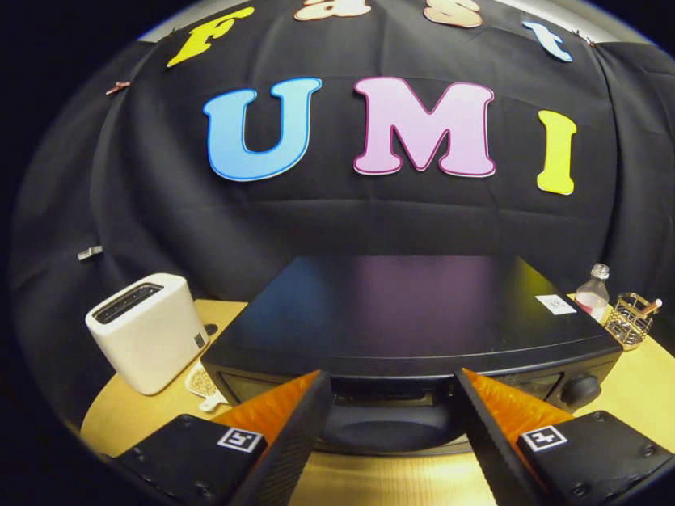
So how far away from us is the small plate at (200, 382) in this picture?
about 32.4 cm

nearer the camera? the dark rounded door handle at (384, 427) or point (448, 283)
the dark rounded door handle at (384, 427)

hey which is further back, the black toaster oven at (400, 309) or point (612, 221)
point (612, 221)

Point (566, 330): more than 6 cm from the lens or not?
yes

